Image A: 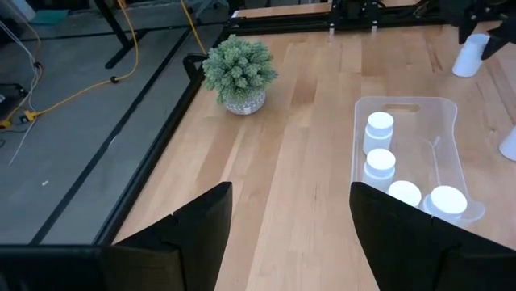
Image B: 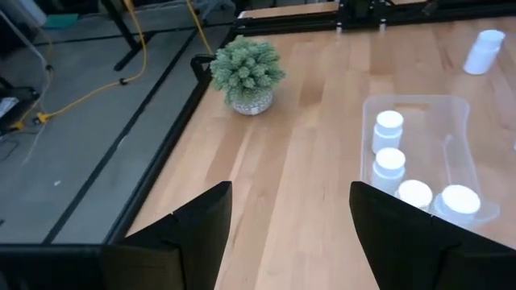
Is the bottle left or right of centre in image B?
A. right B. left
A
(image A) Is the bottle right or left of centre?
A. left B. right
B
